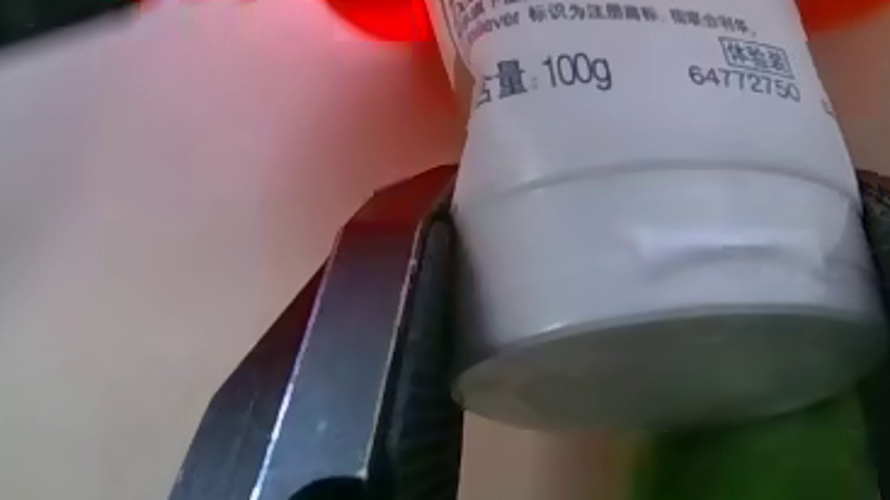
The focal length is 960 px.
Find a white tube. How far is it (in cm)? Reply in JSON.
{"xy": [655, 192], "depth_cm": 7.8}
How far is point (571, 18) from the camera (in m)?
0.088
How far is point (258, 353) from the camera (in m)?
0.067
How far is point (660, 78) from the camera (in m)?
0.084
